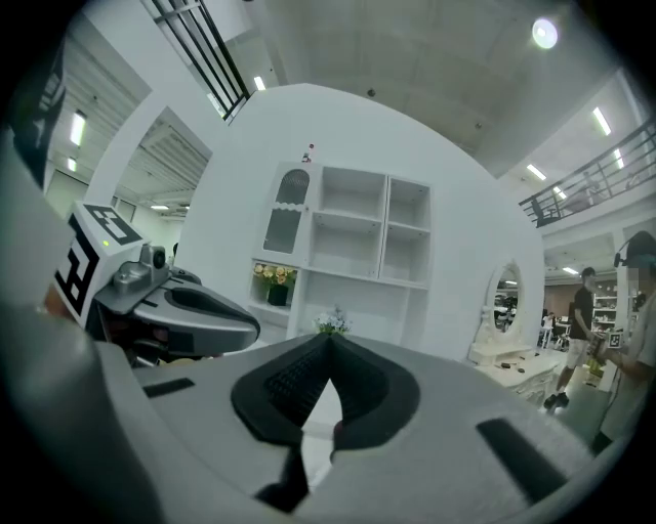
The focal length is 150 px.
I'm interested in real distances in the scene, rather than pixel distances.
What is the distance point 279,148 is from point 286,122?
42.5 centimetres

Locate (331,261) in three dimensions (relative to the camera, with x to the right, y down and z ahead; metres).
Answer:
(0.009, 0.028, 1.041)

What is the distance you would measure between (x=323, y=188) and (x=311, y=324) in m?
0.94

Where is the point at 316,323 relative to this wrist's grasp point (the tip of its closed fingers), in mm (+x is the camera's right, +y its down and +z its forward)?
(-72, 323, 721)

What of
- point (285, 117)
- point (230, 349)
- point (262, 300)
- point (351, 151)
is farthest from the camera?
point (285, 117)

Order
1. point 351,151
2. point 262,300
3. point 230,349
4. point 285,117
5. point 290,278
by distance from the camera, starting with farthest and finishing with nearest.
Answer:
point 285,117 > point 351,151 > point 262,300 > point 290,278 > point 230,349

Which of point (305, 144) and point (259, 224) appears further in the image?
point (305, 144)

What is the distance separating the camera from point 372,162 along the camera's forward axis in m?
1.13

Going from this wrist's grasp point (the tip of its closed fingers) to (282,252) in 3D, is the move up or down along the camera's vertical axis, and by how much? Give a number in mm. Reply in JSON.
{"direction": "up", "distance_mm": 81}

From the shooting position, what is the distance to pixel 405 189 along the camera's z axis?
918mm

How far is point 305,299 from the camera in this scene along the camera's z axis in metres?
1.02

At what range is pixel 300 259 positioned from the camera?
2.626 ft

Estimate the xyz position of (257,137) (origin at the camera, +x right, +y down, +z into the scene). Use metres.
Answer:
(-0.762, -1.261, 1.294)

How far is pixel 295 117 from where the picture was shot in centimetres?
129.8

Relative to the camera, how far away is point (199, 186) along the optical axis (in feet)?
4.22

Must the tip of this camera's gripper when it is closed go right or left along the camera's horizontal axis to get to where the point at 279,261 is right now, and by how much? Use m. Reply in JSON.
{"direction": "left", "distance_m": 0.267}

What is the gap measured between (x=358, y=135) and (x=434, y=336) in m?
1.77

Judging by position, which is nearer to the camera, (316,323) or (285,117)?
(316,323)

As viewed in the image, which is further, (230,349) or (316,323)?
(316,323)

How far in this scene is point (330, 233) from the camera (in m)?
1.06

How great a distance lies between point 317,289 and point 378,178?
0.83 meters

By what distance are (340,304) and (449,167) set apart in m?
1.54

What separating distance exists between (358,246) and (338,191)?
440 mm

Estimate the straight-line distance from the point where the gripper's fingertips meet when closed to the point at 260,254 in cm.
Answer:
81.1

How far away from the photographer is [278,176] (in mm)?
891

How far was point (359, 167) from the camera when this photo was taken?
3.711 ft

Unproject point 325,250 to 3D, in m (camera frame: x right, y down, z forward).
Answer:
(-0.033, -0.049, 1.052)
